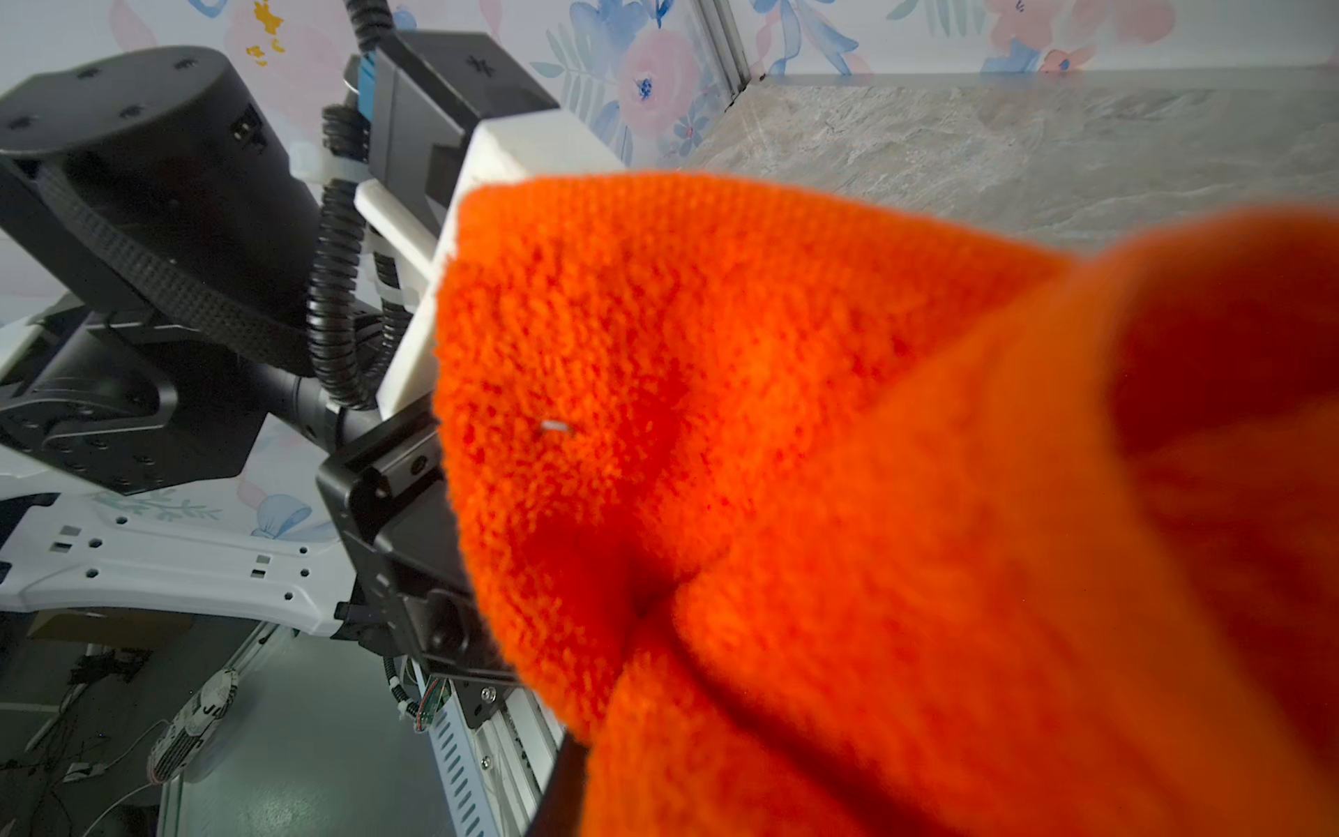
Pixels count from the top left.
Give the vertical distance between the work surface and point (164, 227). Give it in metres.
~0.376m

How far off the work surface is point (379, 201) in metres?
~0.355m

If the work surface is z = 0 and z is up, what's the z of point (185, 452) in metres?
~0.331m

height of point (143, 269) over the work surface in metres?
~0.373m

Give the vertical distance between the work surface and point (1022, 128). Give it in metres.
~0.000m

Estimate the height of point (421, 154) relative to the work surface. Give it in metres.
~0.357m

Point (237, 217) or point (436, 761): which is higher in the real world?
point (237, 217)

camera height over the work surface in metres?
~0.381m

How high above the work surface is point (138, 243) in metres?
~0.377m

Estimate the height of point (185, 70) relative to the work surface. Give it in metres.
~0.391m

